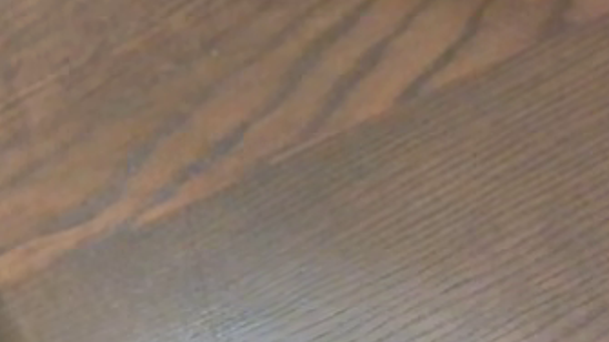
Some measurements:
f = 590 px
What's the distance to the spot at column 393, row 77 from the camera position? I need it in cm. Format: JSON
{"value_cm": 28}

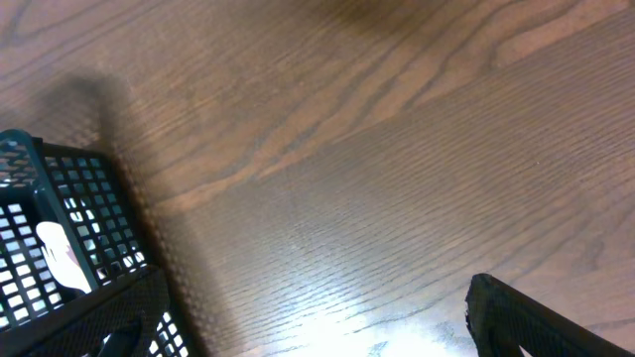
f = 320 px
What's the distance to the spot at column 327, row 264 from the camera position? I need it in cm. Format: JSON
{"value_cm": 29}

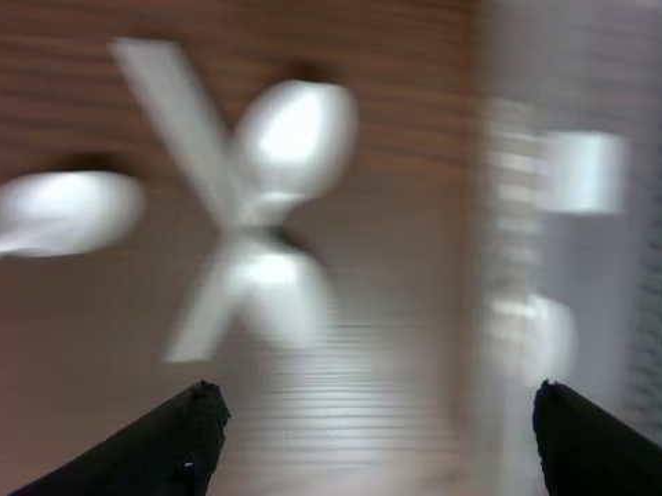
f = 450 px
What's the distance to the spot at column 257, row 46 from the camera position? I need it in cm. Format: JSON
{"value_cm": 22}

